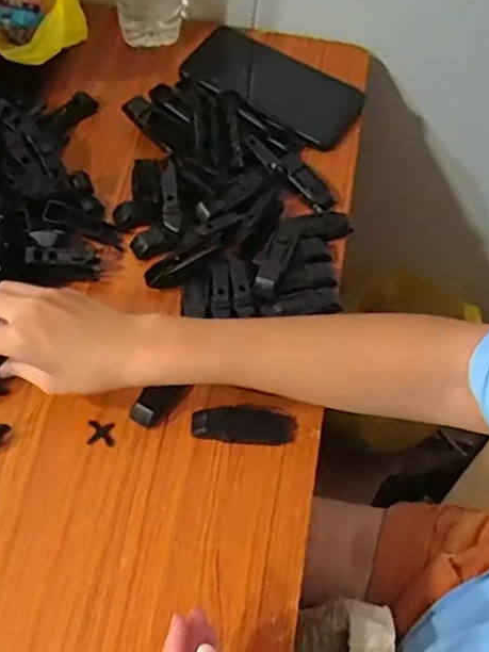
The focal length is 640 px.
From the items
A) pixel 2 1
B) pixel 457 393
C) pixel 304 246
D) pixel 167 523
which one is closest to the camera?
pixel 457 393

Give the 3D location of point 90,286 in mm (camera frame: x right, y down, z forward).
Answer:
(-124, -32, 498)

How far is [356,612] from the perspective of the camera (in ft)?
1.538

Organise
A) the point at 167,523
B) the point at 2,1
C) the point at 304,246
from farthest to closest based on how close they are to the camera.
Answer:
the point at 2,1
the point at 304,246
the point at 167,523

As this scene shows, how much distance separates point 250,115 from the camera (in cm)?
55.8

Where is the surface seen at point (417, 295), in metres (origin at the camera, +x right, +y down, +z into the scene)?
(0.245, -0.043, 0.946)

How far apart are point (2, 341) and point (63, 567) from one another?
151 millimetres

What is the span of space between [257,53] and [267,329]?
365mm

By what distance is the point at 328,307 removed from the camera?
49.0 centimetres

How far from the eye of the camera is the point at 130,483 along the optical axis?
427 mm

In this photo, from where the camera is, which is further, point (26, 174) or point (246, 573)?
point (26, 174)

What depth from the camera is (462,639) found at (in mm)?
453

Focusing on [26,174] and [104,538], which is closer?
[104,538]

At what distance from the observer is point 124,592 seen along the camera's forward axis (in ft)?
1.304

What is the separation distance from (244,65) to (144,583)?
50.4 centimetres

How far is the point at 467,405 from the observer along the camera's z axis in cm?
38.1

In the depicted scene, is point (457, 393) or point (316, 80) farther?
point (316, 80)

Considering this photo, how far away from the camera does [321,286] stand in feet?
1.633

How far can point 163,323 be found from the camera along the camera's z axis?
1.312ft

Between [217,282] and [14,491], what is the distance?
210 millimetres

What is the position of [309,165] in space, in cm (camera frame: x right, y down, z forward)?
(5.5, -14.1, 57.2)

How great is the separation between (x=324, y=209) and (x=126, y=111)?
20.1 cm

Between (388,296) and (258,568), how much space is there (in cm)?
61.2
